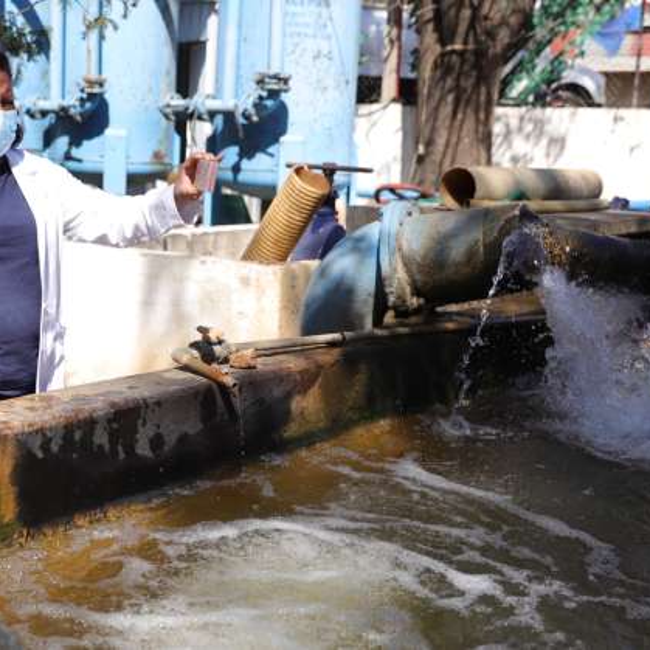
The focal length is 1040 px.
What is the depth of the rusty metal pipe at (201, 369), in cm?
334.2
